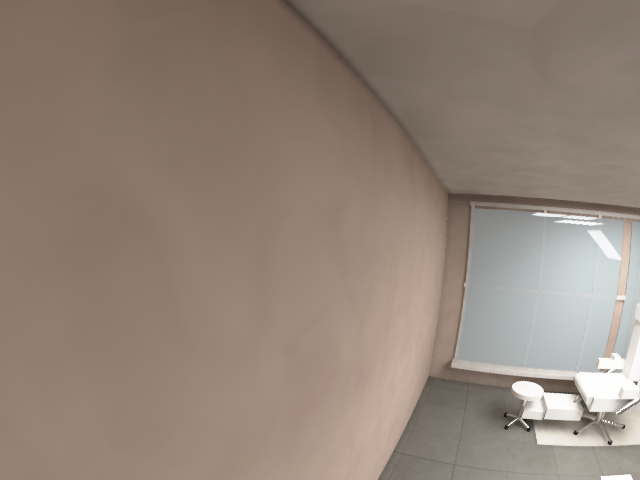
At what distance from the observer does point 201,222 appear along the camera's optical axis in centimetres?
54.8

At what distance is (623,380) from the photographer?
2360 millimetres

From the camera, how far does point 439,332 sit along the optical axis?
4535 millimetres

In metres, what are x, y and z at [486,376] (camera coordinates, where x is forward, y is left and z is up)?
(4.129, -2.664, -2.184)

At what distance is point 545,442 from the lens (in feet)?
7.948

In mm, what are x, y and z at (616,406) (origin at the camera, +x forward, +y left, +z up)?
(2031, -3466, -1946)

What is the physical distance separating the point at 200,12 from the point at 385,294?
1534mm

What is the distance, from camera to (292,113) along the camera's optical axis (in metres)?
0.773

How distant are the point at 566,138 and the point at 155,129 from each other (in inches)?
79.63

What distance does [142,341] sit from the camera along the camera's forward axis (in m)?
0.440

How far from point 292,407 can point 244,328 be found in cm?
39.6

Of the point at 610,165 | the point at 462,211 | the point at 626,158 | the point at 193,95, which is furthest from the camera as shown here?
the point at 462,211

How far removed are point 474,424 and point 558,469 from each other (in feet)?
4.315

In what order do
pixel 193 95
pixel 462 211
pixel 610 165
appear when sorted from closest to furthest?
pixel 193 95, pixel 610 165, pixel 462 211

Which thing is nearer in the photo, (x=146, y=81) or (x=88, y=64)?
(x=88, y=64)

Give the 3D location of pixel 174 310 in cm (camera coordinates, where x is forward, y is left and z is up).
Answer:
(50.2, 26.0, -12.6)

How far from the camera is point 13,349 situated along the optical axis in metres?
0.244

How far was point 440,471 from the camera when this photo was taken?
2.351 meters

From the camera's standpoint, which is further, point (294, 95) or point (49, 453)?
point (294, 95)

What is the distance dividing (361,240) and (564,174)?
2344 mm

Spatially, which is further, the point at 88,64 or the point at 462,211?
the point at 462,211

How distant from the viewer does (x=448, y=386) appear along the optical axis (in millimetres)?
4197

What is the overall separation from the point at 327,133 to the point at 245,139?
1.274ft
